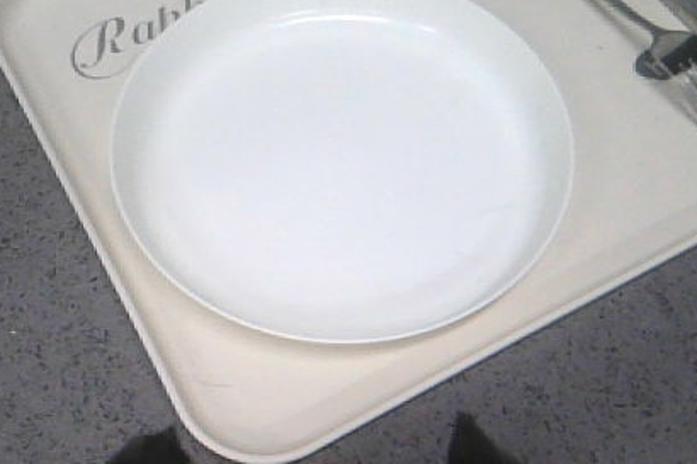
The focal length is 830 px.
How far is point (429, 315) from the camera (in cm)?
31.5
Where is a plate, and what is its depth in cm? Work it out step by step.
Position in the image: (342, 141)
Endpoints: (111, 156), (572, 156)
Apparent size = 572 - 111 = 461 px
Physical size ≈ 18.4 cm
Depth = focal length * physical size / apparent size = 830 * 18.4 / 461 = 33.1 cm
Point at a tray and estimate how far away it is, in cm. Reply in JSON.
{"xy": [67, 22], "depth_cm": 38.8}
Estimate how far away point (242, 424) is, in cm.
29.9
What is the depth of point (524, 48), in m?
0.357
